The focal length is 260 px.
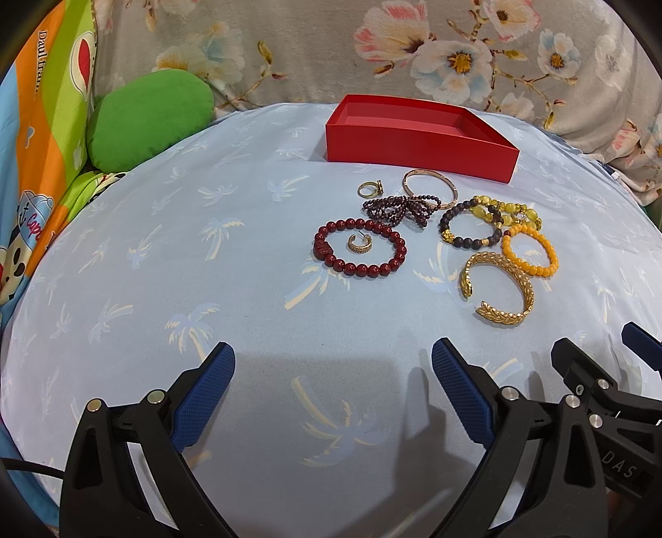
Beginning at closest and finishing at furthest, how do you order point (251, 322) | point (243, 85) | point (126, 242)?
point (251, 322) < point (126, 242) < point (243, 85)

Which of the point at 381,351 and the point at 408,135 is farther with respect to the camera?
the point at 408,135

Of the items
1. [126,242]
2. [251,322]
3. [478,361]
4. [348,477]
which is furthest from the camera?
[126,242]

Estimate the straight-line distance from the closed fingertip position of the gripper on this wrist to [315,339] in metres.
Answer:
0.01

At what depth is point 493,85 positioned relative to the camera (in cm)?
42.9

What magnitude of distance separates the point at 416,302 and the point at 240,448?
0.414 ft

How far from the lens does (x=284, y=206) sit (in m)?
0.22

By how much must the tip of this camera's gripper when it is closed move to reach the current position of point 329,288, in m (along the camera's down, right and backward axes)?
(-0.022, -0.001, -0.027)

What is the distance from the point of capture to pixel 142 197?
0.872 ft

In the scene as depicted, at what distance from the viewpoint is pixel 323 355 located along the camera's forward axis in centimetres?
12.7

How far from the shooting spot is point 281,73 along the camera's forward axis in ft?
1.57

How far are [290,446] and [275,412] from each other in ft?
0.06

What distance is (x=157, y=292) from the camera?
0.16 metres

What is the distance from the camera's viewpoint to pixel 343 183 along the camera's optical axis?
0.793 ft

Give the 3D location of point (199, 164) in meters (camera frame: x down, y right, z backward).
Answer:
(-0.150, -0.190, -0.309)

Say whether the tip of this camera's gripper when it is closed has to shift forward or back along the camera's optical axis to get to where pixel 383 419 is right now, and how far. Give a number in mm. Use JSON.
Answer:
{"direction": "back", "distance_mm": 28}

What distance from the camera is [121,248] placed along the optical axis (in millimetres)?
195

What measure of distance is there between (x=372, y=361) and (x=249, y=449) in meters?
0.08

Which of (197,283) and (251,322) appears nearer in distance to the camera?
(251,322)

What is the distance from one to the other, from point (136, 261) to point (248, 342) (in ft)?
0.48

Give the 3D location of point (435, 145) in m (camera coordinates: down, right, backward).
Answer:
(-0.136, 0.116, -0.242)

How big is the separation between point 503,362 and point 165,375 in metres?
0.20

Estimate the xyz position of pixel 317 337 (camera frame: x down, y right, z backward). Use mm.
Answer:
(37, -7, -135)

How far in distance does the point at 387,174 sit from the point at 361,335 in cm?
18.3

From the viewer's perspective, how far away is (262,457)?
9.0 centimetres

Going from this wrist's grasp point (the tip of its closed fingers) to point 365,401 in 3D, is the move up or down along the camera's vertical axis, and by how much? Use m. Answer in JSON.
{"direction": "down", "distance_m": 0.029}

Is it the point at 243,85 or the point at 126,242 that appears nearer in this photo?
the point at 126,242
